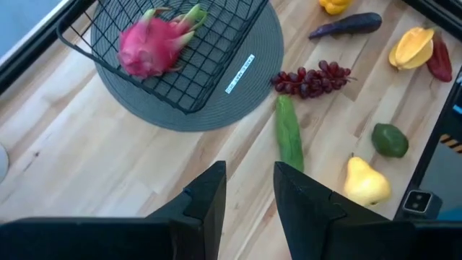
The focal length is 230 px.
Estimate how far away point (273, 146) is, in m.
0.445
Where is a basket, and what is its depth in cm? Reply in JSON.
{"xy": [183, 87], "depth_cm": 43.9}
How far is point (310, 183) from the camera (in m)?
0.081
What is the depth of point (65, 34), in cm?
42.6
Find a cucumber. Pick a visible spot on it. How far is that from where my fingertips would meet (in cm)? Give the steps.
Where the fingertips would meet: pixel (254, 173), depth ~ 11.0 cm
Cucumber: pixel (287, 131), depth ~ 42.0 cm
Ahead = object depth - fingertip depth = 42.0 - 11.0 = 31.0 cm
Right of the fingertips ~ 8.9 cm
Down from the fingertips ~ -2.1 cm
Distance = sqrt(ahead**2 + right**2 + down**2) = sqrt(31.0**2 + 8.9**2 + (-2.1)**2) = 32.3 cm
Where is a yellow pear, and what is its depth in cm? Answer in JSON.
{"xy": [368, 188], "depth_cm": 39.0}
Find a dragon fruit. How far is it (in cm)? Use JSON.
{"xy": [154, 40], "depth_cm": 35.6}
